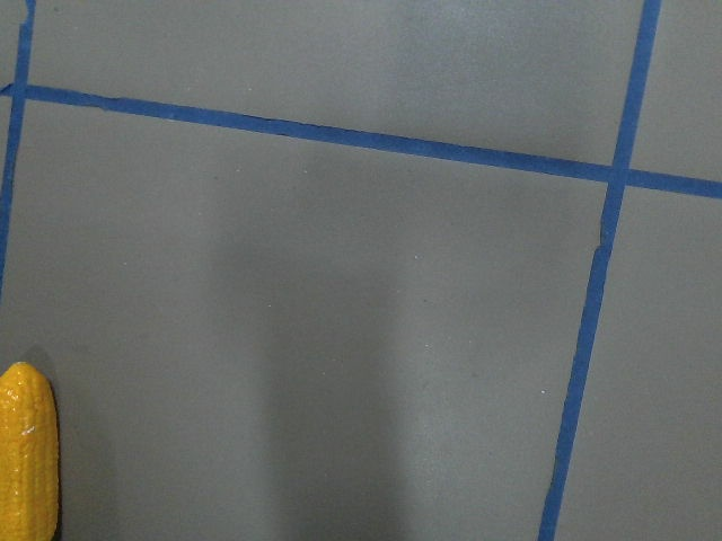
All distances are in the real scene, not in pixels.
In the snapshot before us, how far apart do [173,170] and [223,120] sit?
48 mm

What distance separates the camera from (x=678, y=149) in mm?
312

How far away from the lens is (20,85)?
0.356m

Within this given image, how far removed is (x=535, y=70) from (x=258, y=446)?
30.1cm

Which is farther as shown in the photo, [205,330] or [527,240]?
[205,330]

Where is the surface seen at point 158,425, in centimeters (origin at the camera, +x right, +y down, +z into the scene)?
(-14.1, 10.8, 36.0)

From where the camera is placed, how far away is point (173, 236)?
35.0cm

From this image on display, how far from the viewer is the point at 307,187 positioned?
0.338 m

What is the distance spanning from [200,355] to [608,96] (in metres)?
0.308

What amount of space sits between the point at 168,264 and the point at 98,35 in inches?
6.29

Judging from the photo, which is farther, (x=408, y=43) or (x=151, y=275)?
(x=151, y=275)

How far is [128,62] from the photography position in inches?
13.64

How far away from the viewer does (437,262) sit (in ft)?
1.089

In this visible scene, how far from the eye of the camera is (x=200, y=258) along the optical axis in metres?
0.349

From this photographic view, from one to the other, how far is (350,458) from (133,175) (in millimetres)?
239

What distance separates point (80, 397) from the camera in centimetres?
36.5

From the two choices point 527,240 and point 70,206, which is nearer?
point 527,240

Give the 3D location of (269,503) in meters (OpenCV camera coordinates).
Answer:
(-0.063, 0.160, 0.355)

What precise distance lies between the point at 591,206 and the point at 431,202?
97 millimetres

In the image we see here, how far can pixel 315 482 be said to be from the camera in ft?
1.149

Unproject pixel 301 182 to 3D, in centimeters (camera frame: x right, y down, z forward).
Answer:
(-3.9, -5.6, 33.8)
